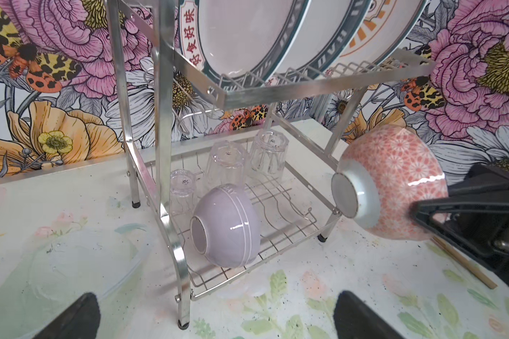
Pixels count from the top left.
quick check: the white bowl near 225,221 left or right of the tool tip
Right, that's it.

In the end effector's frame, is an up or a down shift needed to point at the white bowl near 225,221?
Shift down.

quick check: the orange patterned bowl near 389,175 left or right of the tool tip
Right, that's it.

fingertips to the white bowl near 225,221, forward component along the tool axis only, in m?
The white bowl near 225,221: 0.190 m.

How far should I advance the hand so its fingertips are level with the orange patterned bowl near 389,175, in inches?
Something like 5.1 in.

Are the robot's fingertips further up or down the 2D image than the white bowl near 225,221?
In the 2D image, the robot's fingertips appear further down.

